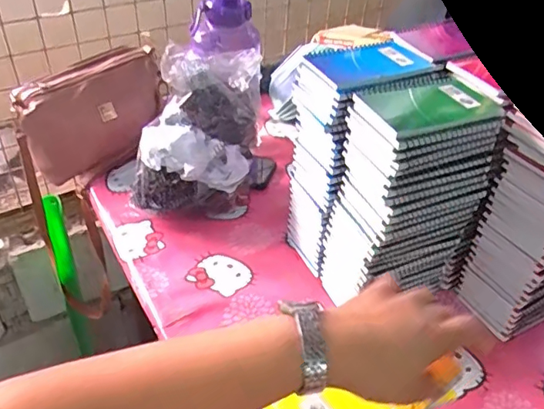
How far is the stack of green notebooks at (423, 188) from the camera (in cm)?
63.9
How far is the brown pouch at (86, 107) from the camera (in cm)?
89.2
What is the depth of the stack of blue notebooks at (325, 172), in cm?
70.7
